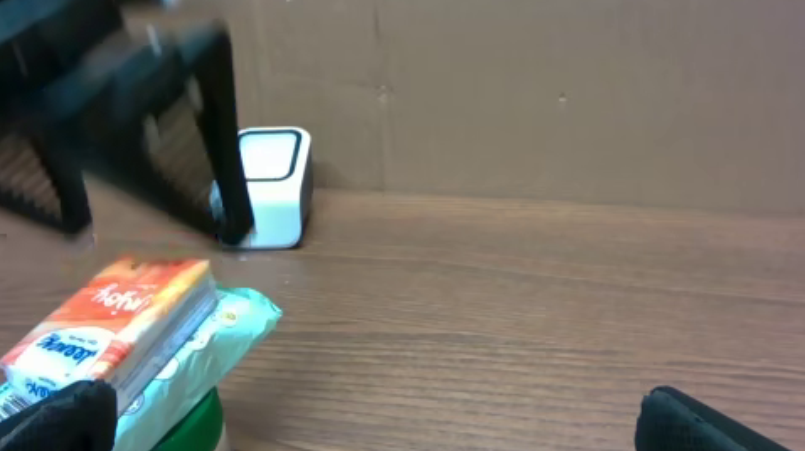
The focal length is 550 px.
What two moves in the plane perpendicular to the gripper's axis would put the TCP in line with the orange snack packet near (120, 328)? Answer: Left: 103 mm, then down: 60 mm.
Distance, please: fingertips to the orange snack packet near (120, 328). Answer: 158 mm.
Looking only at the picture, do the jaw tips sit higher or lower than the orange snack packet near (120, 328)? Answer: Lower.
